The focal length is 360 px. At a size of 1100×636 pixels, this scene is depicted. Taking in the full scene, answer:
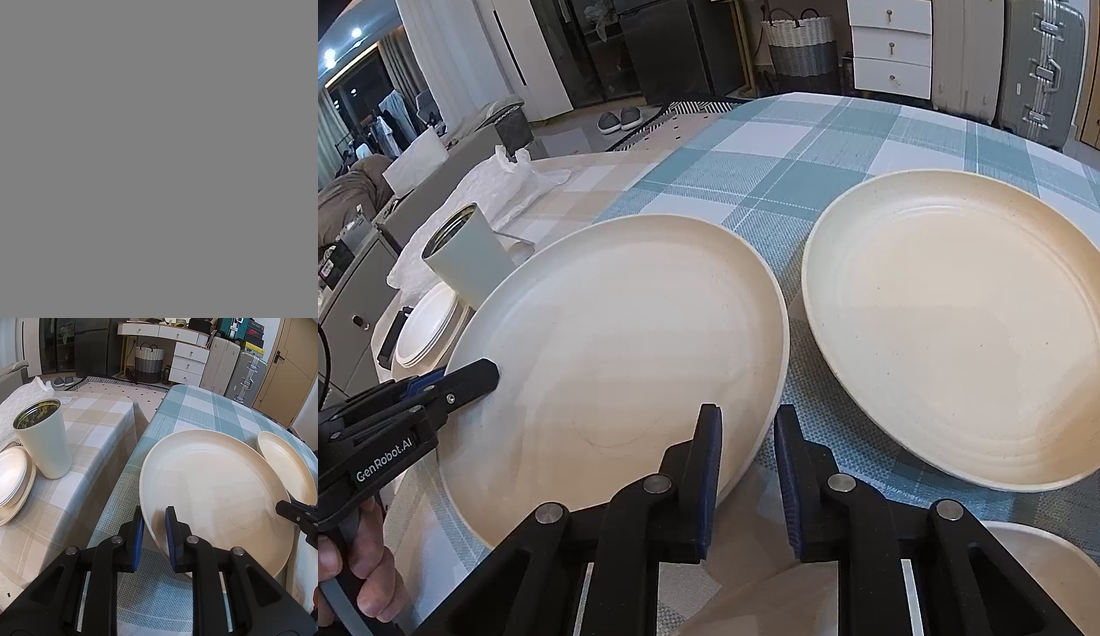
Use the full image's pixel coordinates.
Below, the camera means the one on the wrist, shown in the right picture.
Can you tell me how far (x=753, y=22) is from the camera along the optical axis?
1467mm

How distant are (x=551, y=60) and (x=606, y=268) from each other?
3157 millimetres

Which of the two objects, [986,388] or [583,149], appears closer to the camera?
[986,388]

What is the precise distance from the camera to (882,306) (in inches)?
7.03

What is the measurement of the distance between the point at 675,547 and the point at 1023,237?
27.8 cm

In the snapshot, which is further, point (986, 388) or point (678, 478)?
point (986, 388)

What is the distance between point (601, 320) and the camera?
0.664ft

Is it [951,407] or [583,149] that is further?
[583,149]

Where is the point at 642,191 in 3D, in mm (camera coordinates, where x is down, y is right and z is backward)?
(-127, -67, -337)

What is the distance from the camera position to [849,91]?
5.062 feet

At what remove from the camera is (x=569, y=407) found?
7.06 inches

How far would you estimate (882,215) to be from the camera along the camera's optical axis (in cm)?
21.1

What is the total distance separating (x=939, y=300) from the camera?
0.17 m

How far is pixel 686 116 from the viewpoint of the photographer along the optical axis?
5.961ft

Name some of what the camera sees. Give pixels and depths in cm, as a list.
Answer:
- blue-checked table [845, 141]: 31.6 cm

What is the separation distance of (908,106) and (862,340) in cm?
37.7

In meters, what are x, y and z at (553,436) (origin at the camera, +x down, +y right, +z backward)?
(0.062, -0.085, -0.170)

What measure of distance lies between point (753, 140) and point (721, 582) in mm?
390
